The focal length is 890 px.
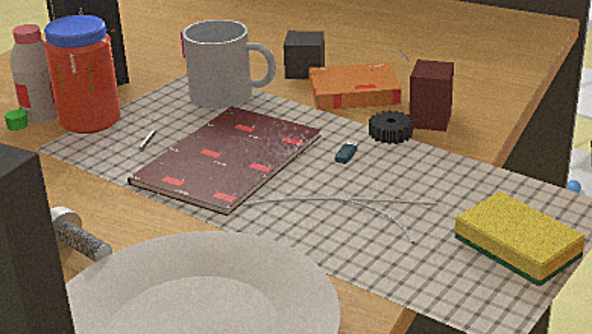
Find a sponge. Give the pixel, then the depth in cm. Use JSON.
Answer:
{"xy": [519, 237], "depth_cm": 82.3}

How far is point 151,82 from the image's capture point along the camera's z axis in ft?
3.930

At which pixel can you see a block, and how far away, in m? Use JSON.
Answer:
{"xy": [302, 53], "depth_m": 1.172}

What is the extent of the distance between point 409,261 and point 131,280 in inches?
9.99

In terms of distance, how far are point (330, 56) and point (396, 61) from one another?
0.095 m

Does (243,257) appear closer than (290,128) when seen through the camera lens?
Yes

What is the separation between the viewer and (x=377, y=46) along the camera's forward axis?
1.278 m

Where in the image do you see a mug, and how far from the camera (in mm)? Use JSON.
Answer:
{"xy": [222, 63], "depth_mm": 1095}

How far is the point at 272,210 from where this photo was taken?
0.928m

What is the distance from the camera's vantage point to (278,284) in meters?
0.811

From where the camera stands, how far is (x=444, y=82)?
3.356ft

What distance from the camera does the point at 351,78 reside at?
3.734ft

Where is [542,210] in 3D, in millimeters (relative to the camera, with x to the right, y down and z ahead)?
(254, 45, 905)

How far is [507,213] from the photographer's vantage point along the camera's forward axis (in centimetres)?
85.8

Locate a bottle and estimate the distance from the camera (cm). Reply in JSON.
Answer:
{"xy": [32, 75], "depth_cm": 108.1}

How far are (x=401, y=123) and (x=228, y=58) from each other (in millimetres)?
227

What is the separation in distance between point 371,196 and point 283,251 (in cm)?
14.3

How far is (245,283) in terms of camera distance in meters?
0.823

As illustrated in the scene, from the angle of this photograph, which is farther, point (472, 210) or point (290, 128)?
point (290, 128)

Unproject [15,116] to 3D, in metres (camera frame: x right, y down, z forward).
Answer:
(-0.328, -0.061, 1.095)
